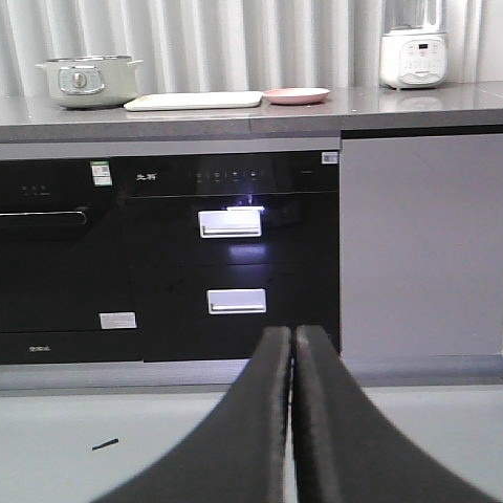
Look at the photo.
Grasp planning: width of the pot? Roughly is fine. Roughly 14 centimeters.
From the camera, how far is the pink plate? Roughly is fine. It's about 149 centimeters away.
How far are the pink plate at (x=319, y=94) and the pot at (x=88, y=81) from each other? Roughly is fine. The distance is about 63 centimeters.
depth of the white appliance
Roughly is fine. I'd estimate 160 centimeters.
